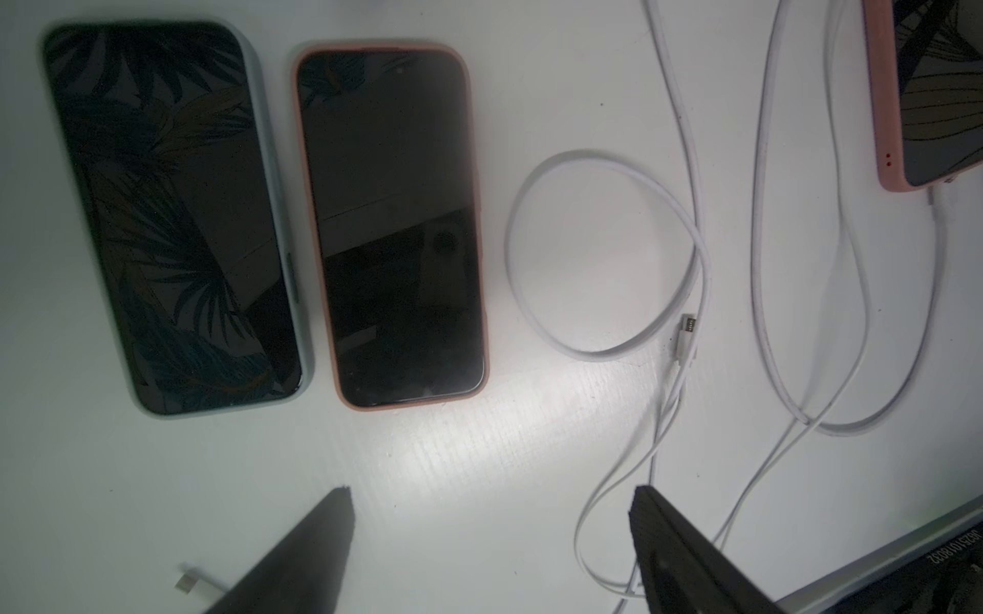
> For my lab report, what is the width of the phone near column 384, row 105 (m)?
approx. 0.072m
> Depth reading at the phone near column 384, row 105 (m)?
approx. 0.146m
